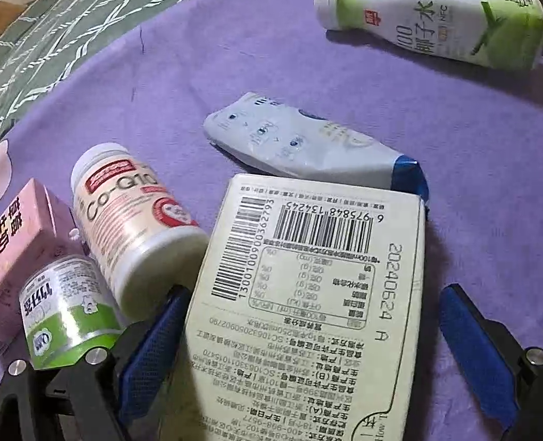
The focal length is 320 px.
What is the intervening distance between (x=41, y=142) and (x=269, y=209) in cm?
23.4

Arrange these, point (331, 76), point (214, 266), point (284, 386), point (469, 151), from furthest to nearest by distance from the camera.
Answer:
point (331, 76)
point (469, 151)
point (214, 266)
point (284, 386)

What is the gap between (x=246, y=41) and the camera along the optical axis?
0.684 ft

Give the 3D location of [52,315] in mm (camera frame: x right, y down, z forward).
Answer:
(-85, 37, 97)

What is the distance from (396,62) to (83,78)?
250mm

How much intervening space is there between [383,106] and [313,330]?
0.127m

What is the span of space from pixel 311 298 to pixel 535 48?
0.183m

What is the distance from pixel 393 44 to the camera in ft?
0.589

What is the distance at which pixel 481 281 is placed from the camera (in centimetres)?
11.0

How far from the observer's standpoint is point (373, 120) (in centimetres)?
15.6

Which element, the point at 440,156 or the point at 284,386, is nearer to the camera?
the point at 284,386

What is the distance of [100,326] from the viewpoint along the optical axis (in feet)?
0.331

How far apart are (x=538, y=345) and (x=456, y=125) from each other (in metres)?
0.119

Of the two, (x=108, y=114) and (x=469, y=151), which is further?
(x=108, y=114)

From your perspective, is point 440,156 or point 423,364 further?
point 440,156

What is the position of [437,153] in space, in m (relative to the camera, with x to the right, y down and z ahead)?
(0.082, -0.033, 0.139)

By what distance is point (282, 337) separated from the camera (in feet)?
0.302

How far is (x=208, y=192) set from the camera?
16.0 cm

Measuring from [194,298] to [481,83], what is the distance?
19.4cm

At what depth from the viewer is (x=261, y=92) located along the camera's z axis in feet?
0.601

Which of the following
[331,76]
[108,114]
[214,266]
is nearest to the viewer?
[214,266]

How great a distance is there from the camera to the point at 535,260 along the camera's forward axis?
105 mm

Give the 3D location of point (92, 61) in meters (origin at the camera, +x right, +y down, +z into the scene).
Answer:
(-0.164, -0.136, 0.224)
